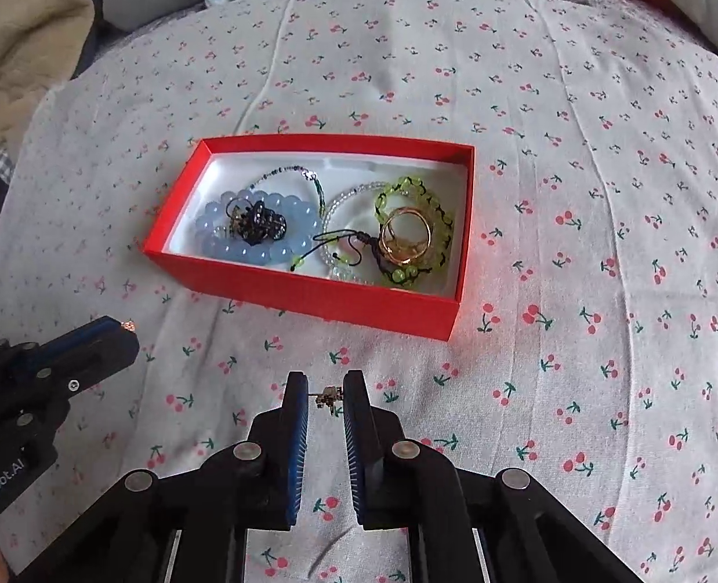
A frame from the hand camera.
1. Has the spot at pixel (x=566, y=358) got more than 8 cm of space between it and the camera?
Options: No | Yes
Yes
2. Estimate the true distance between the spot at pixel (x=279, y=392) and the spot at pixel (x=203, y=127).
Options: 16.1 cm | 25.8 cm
25.8 cm
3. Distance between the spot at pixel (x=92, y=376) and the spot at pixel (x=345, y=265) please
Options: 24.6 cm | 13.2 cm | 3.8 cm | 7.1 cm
13.2 cm
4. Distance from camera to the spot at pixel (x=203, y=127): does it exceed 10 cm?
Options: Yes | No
Yes
